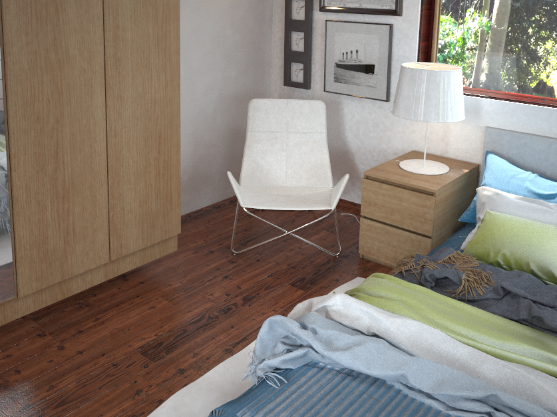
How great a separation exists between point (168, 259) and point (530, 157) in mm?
2088

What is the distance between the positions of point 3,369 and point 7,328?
297 mm

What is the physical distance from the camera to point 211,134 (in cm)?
397

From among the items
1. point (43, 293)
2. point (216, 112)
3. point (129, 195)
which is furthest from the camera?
point (216, 112)

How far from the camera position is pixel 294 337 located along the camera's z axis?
6.76 feet

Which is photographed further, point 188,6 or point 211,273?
point 188,6

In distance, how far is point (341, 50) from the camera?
3803 millimetres

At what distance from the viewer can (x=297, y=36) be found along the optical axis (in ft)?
13.1

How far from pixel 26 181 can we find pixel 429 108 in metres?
1.99

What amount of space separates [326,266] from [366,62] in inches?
52.9

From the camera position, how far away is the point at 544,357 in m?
1.99

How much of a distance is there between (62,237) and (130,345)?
1.79 feet

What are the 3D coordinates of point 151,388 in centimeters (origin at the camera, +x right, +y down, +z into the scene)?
(-48, 67, 239)

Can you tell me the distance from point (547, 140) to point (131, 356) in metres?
2.35

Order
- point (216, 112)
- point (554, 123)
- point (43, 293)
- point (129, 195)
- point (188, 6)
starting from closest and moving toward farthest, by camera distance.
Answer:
point (43, 293) < point (129, 195) < point (554, 123) < point (188, 6) < point (216, 112)

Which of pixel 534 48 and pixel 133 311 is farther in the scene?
pixel 534 48

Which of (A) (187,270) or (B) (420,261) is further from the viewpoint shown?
(A) (187,270)

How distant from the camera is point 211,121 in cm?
393

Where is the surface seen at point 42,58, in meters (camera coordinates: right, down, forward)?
(-0.95, -0.59, 2.26)

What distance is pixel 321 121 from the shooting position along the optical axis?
372 cm

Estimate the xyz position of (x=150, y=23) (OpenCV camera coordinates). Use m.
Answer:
(-0.60, -0.85, 2.60)

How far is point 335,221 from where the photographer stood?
11.6ft

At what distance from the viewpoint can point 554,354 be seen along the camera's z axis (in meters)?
1.99
